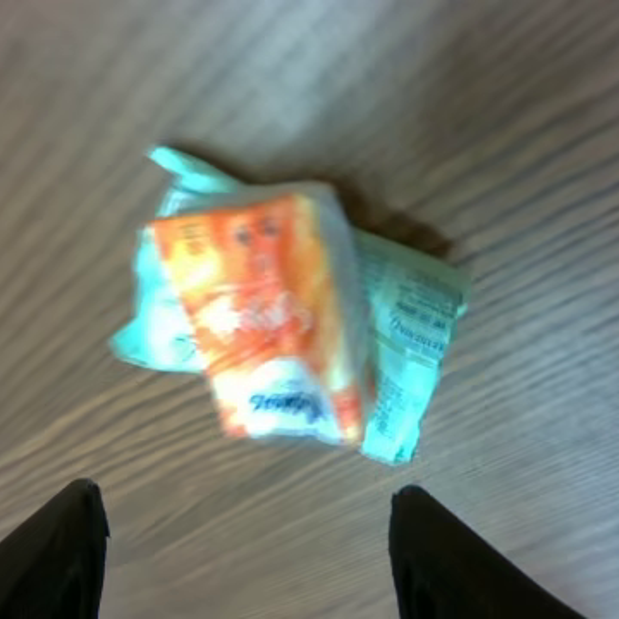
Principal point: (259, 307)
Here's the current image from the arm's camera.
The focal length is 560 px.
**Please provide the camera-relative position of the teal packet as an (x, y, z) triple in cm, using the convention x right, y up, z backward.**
(4.6, 0.5, -16.5)

